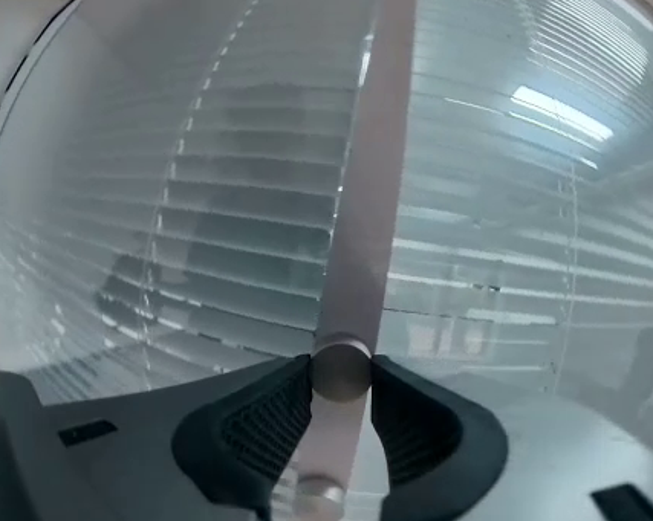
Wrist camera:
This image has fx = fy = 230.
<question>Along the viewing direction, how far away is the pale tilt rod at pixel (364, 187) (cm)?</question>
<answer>11.9 cm.</answer>
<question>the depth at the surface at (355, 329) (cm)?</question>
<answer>11.7 cm.</answer>
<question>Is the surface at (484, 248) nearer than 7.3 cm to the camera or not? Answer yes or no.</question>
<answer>No.</answer>
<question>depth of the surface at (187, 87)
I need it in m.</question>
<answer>0.188 m.</answer>
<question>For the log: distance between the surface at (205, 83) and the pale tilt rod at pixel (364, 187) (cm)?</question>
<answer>21.5 cm.</answer>
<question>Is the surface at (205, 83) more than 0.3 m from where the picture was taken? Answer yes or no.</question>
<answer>No.</answer>
